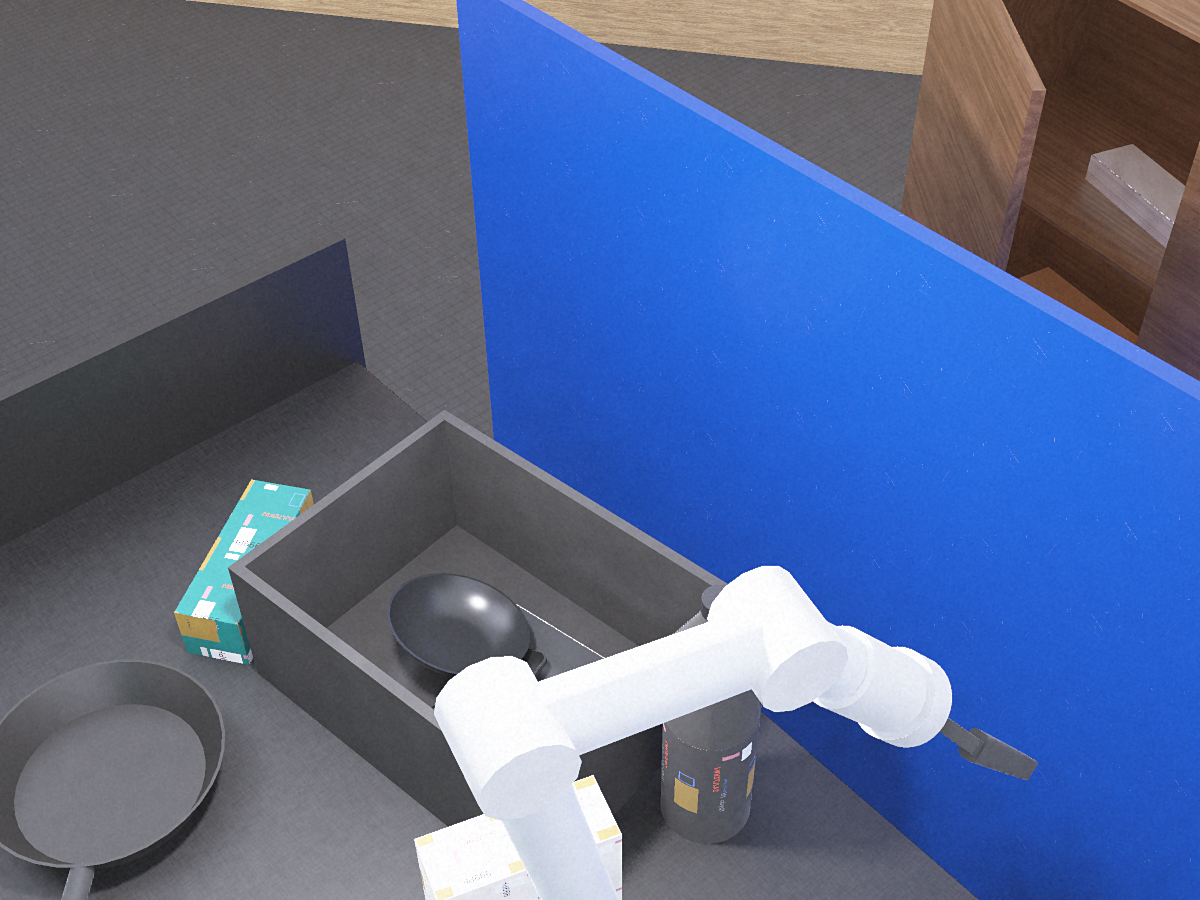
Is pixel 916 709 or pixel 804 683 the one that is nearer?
pixel 804 683

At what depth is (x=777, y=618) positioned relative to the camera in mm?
899

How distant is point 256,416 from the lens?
1850 mm

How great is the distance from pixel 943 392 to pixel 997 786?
0.507m

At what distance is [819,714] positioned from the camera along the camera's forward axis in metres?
1.872

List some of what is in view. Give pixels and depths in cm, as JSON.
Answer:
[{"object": "bowl", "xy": [455, 622], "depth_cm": 156.6}]

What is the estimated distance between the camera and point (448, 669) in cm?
150.6

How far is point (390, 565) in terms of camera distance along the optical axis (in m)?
1.639

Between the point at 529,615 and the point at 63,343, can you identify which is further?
the point at 63,343

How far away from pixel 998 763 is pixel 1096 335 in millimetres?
400

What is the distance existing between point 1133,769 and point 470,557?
0.736 meters

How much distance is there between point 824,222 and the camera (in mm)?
1420

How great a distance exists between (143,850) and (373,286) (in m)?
2.058

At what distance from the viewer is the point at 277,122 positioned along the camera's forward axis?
3789 millimetres

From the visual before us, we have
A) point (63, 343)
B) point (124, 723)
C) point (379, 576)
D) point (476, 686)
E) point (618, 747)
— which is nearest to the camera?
point (476, 686)

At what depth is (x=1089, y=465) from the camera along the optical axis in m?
1.299

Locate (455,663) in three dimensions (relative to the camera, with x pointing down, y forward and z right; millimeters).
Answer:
(221, 1516, -149)

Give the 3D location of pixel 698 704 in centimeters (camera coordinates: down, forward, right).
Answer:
(15.2, 87.9, 5.9)
